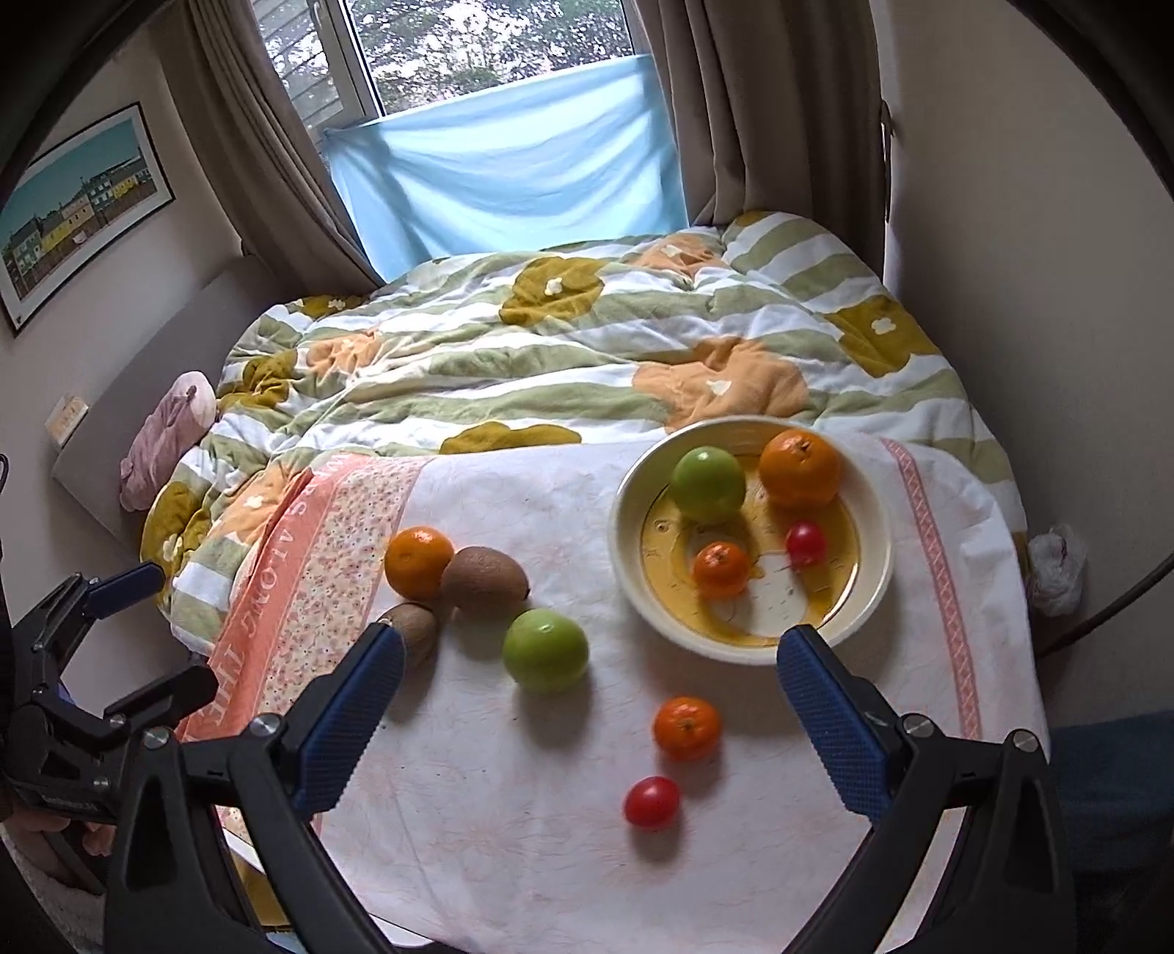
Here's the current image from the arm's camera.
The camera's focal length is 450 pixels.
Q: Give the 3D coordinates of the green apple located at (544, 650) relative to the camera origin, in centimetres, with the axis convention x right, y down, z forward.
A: [-2.5, 8.4, 24.6]
